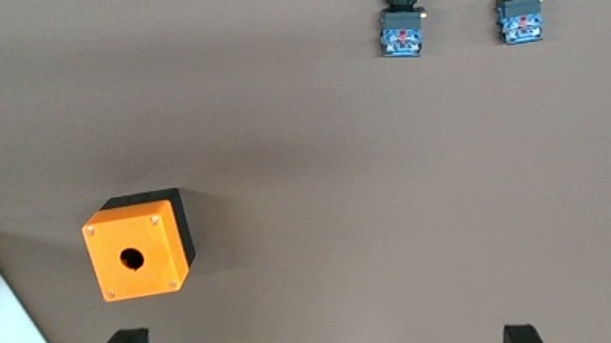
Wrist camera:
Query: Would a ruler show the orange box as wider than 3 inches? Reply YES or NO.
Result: YES
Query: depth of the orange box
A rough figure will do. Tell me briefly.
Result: The orange box is at a depth of 21 inches.
